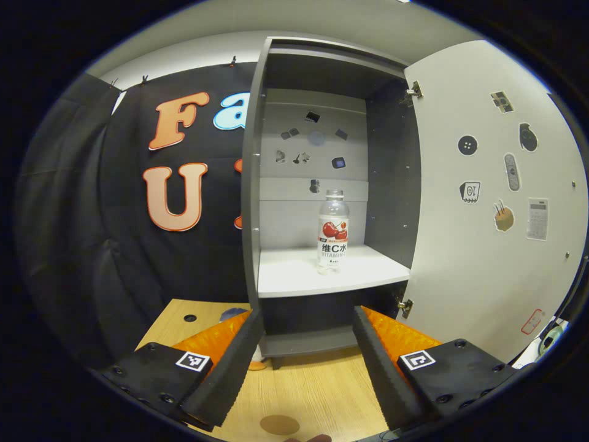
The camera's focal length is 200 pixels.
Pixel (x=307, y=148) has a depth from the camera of 595 mm.
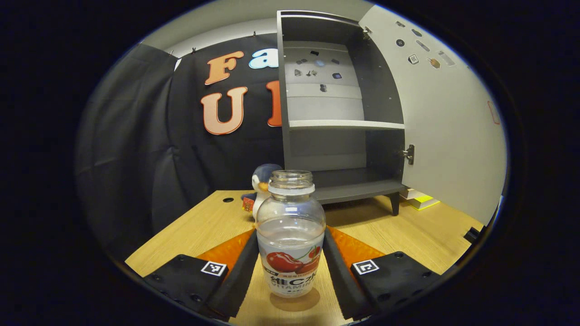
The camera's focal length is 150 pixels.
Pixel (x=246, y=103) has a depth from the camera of 751 mm.
